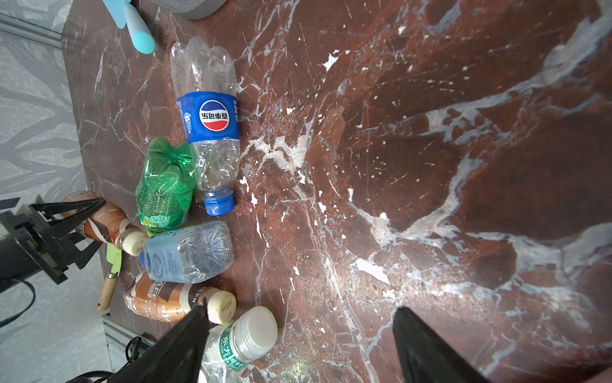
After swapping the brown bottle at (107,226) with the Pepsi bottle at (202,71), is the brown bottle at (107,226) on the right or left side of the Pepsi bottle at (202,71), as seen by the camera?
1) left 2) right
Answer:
2) right
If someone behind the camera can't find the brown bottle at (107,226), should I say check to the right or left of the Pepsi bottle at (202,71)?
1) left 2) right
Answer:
1) left
